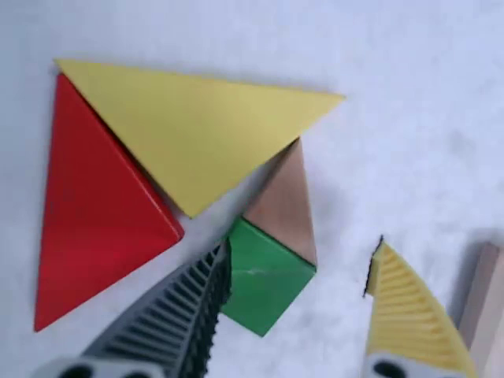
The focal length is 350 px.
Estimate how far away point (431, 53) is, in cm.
12.7
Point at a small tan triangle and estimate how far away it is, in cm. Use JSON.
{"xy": [283, 203], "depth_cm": 12.5}
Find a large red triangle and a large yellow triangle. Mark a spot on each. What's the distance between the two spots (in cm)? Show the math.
Large red triangle: at (95, 205), depth ≈ 12.5 cm
Large yellow triangle: at (190, 134), depth ≈ 12.1 cm
Difference in the image plane ≈ 4.2 cm
Depth difference = 12.5 − 12.1 = 0.4 cm
Total distance = √(difference in the image plane² + depth difference²) = √(4.2² + 0.4²) = 4.2 cm
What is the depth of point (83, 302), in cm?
13.3
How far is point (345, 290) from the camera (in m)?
0.15
